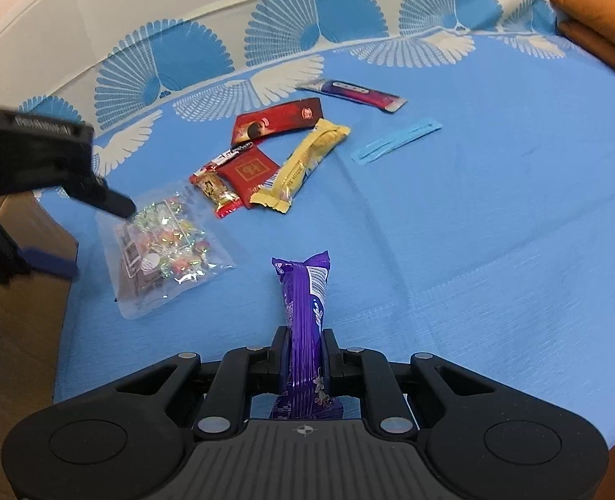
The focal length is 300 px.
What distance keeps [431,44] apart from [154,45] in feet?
1.567

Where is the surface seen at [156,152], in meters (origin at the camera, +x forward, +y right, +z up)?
(0.389, -0.215, 0.141)

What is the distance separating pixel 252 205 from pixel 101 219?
22.2 cm

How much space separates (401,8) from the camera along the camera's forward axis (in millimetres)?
436

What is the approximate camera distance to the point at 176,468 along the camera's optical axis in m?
0.041

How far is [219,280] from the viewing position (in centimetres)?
23.6

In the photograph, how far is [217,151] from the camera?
34.7 centimetres

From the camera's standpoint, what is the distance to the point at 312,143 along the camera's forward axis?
281mm

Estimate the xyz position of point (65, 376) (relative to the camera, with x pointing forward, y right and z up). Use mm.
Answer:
(210, -232, -118)

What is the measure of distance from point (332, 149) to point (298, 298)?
0.668 feet

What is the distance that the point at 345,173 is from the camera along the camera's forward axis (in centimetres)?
27.5

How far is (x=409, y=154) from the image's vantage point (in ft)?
0.897

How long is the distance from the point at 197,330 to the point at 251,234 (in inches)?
3.60

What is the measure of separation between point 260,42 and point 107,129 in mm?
322

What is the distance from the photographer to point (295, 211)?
261 mm

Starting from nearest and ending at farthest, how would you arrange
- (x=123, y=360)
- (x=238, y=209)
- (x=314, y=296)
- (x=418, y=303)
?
(x=314, y=296), (x=418, y=303), (x=123, y=360), (x=238, y=209)

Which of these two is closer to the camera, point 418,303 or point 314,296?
point 314,296

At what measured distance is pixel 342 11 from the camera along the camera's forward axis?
1.416ft

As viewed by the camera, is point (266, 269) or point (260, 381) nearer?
point (260, 381)

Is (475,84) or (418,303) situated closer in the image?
(418,303)

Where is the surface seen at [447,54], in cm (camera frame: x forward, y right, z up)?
(39.4, 22.7, 32.0)

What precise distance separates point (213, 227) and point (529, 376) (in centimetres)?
27.4

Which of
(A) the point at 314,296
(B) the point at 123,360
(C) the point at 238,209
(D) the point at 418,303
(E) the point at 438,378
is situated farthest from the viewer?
(C) the point at 238,209
